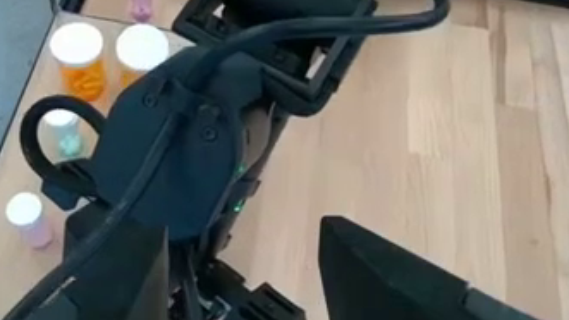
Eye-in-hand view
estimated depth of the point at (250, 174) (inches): 12
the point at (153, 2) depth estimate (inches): 25
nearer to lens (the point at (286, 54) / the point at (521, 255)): point at (286, 54)
